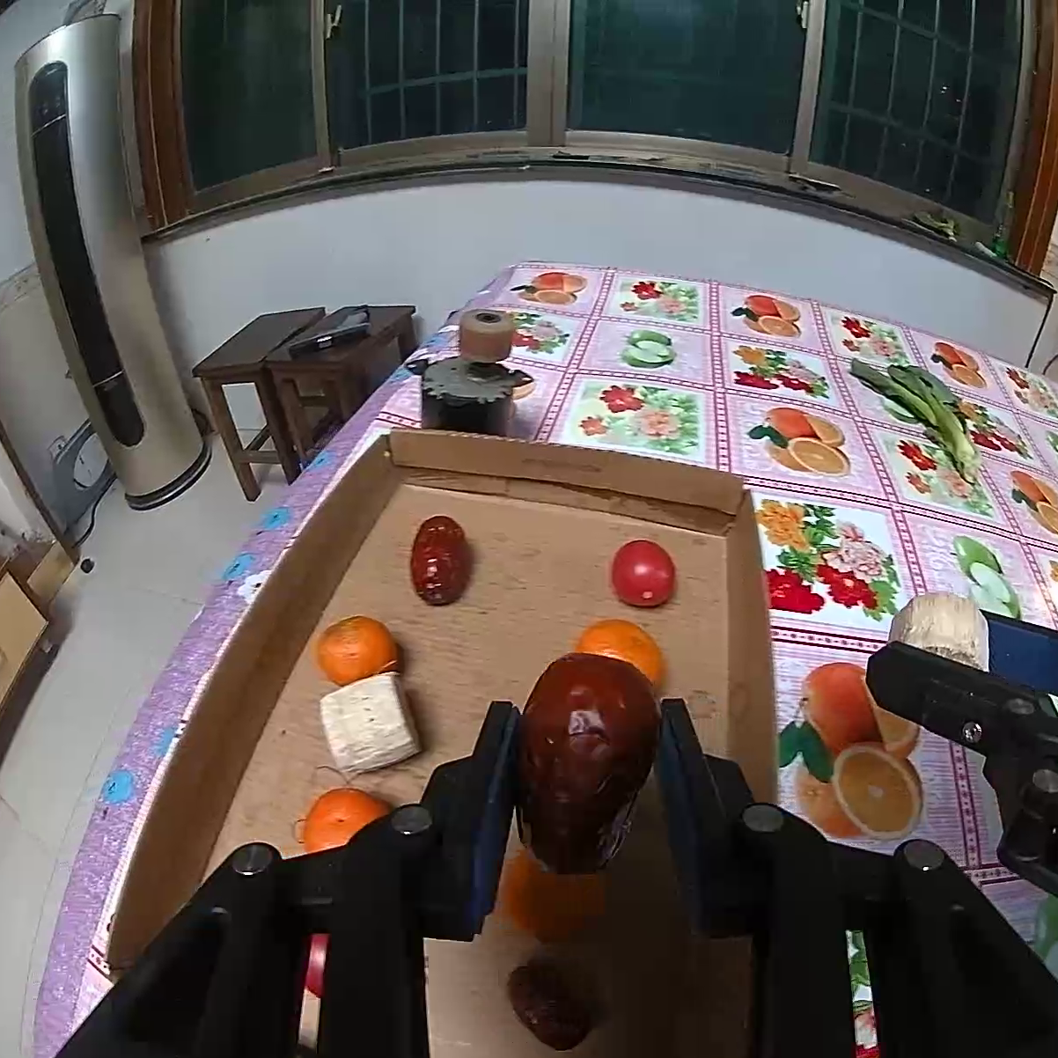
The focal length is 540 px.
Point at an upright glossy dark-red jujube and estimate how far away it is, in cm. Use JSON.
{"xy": [586, 758], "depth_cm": 9.9}
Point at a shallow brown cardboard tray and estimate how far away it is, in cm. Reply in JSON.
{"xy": [278, 635], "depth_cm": 21.2}
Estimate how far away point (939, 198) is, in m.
0.98
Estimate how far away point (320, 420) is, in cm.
145.2
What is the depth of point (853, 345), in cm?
50.6
